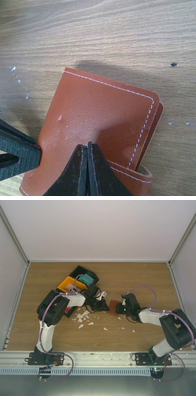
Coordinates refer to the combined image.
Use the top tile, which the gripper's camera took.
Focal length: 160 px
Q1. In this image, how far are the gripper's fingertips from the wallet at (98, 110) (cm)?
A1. Estimated at 2.8 cm.

